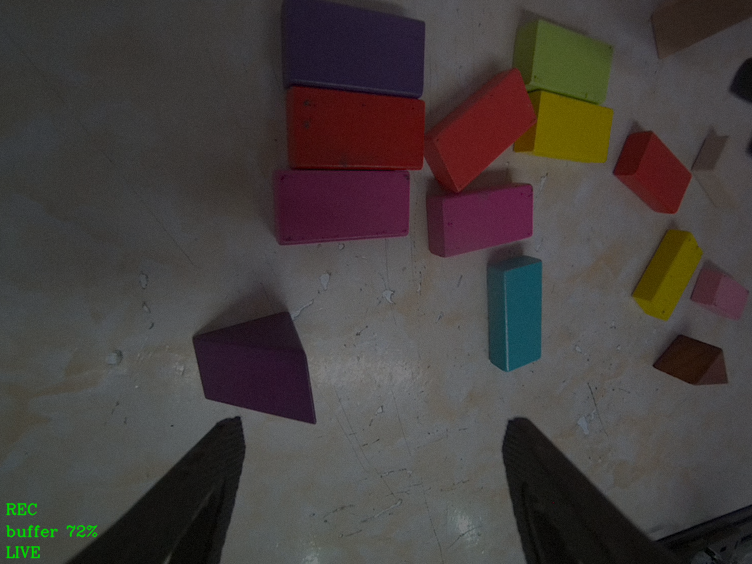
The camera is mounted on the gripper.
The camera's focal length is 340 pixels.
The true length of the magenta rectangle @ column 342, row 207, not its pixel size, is 6.1 cm.
